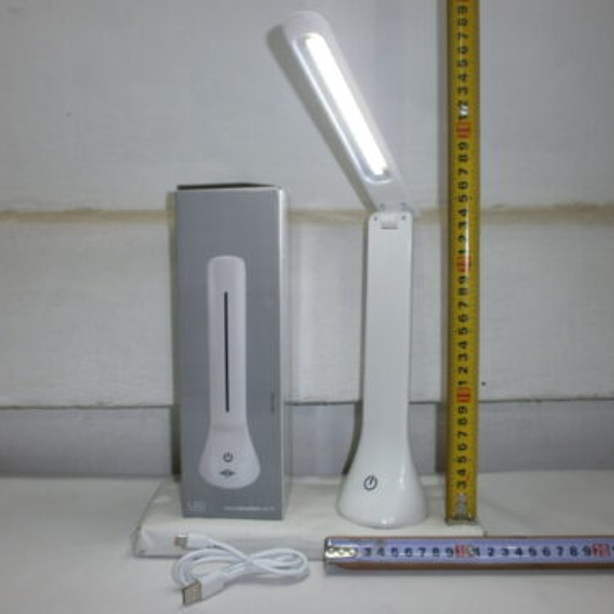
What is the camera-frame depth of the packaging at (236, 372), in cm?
52.4
